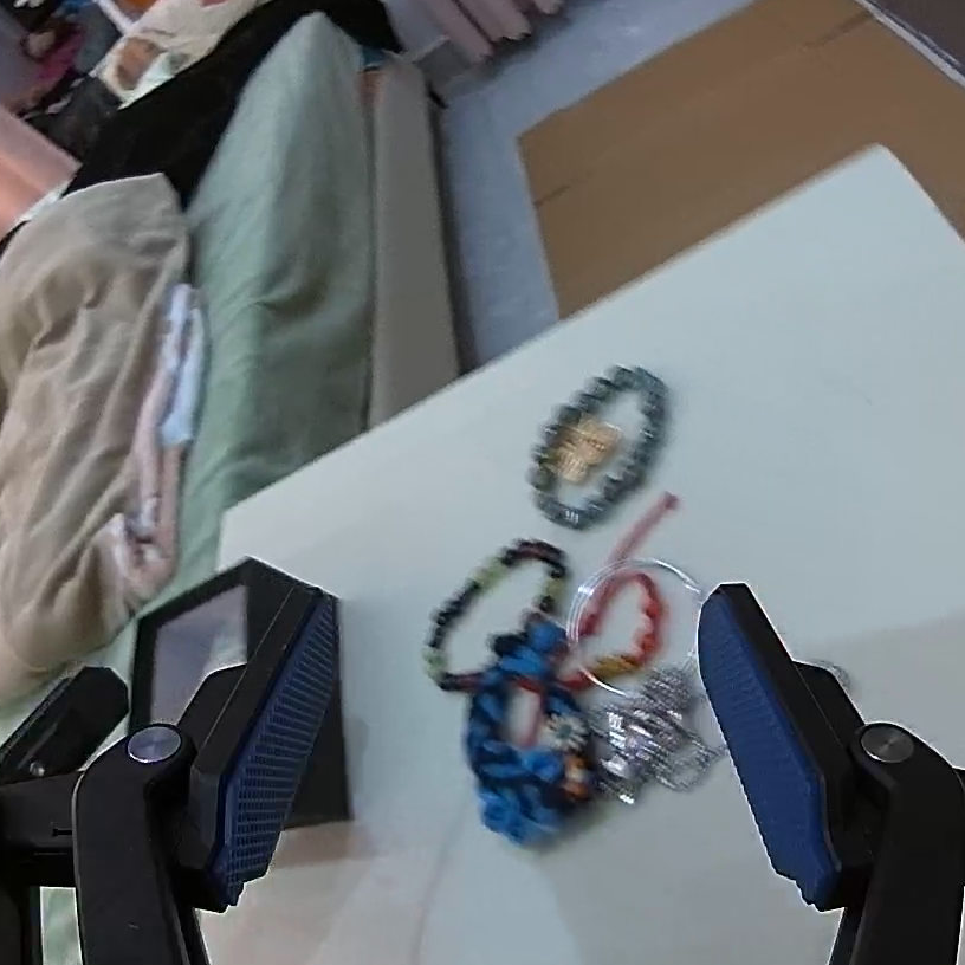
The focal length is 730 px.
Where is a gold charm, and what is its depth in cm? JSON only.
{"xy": [591, 441], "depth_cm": 30.2}
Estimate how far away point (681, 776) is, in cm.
21.8
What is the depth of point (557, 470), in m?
0.31
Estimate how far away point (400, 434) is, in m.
0.39
